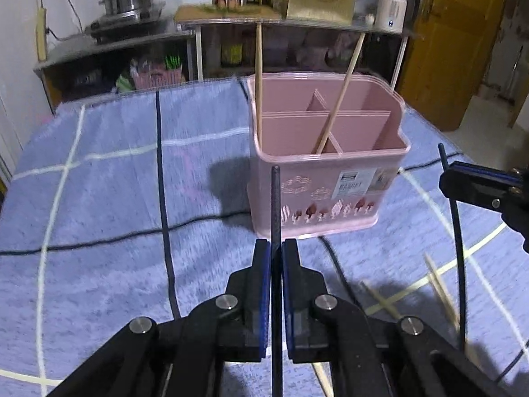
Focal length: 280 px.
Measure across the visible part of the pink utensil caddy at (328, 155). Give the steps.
Real size ≈ 17.3 cm
Edge pixels: (328, 73), (329, 233)
Apparent size = √((329 - 328)² + (233 - 73)²) = 160 px
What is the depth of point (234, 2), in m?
1.093
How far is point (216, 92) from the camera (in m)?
0.495
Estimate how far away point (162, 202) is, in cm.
30.7
